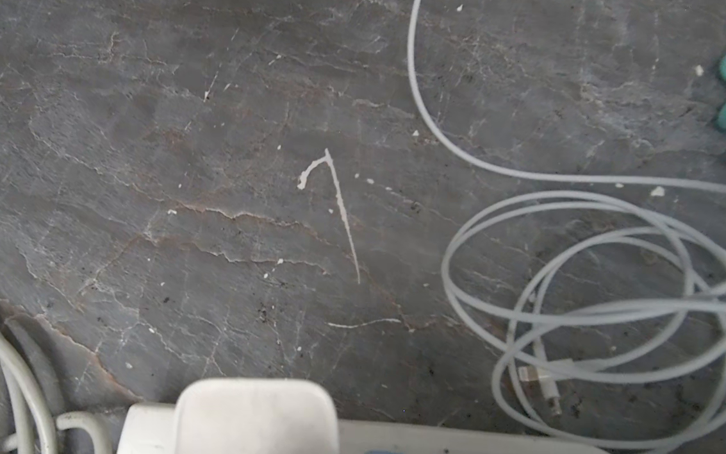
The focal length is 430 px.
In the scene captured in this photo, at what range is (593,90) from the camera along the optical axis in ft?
0.863

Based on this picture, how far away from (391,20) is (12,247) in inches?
9.46

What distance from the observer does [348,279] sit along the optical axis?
209 mm

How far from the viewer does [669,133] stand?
25.7cm

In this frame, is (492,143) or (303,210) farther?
(492,143)

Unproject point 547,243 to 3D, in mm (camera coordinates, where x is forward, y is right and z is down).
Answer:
(227, 81, 10)

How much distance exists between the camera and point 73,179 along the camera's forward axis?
0.211m

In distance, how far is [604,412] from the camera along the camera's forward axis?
200mm

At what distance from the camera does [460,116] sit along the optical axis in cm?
25.0

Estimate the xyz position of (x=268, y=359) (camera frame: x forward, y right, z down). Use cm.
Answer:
(18.9, -4.4, 5.7)

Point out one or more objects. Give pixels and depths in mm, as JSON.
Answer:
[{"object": "white power strip", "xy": [466, 440], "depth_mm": 162}]

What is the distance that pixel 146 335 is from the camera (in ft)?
0.606

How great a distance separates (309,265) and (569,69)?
0.167 meters

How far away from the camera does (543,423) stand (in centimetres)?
19.3

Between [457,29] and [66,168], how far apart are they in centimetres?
22.8

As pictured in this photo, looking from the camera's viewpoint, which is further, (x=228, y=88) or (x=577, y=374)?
(x=228, y=88)

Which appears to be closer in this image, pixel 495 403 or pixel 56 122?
pixel 495 403

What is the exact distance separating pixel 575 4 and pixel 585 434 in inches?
8.28
